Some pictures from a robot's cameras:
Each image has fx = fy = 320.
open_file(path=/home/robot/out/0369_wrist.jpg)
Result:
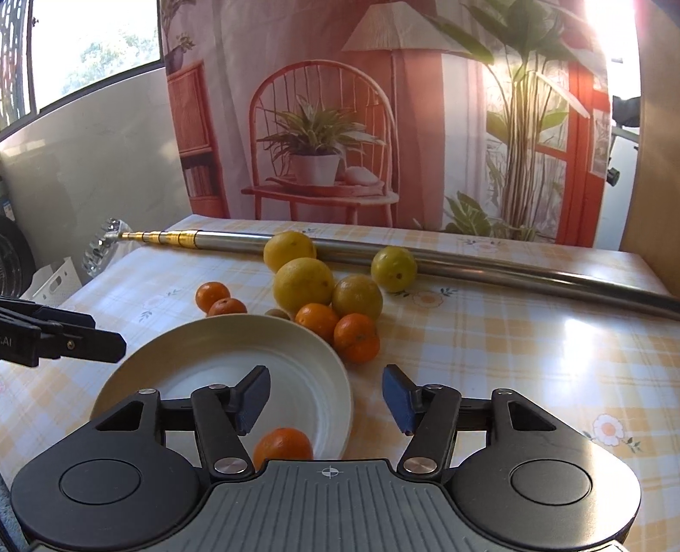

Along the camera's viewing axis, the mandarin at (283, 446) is 15.5 cm out.
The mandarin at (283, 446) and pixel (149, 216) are 135.4 cm apart.
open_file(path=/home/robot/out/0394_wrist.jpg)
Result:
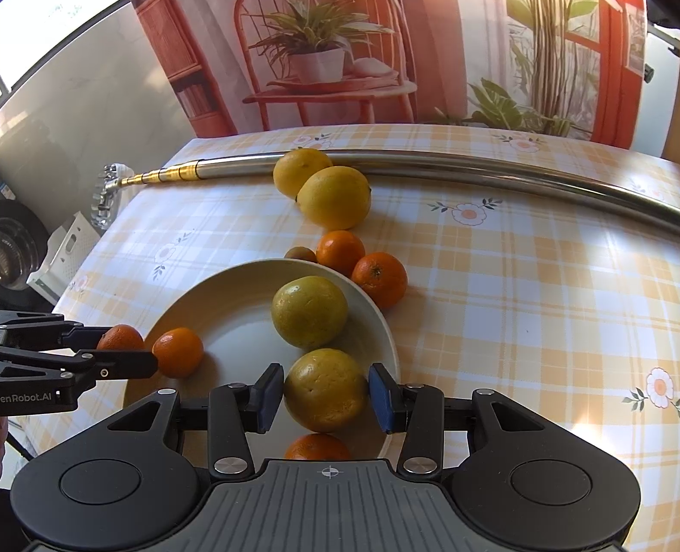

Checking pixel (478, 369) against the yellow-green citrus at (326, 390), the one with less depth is the yellow-green citrus at (326, 390).
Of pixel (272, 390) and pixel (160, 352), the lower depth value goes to pixel (272, 390).
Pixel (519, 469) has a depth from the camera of 4.8 cm.
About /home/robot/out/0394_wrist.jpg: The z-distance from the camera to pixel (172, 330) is 21.4 cm.
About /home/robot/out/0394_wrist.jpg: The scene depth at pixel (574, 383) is 15.7 cm.
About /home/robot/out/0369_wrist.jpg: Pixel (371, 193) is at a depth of 78.7 cm.
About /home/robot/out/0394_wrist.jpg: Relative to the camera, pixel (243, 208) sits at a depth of 34.7 cm.
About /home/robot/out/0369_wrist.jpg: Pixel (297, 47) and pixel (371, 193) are 42.8 cm apart.
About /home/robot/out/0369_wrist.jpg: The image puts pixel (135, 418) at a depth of 7.0 cm.
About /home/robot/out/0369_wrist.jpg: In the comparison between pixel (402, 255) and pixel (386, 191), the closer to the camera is pixel (402, 255).
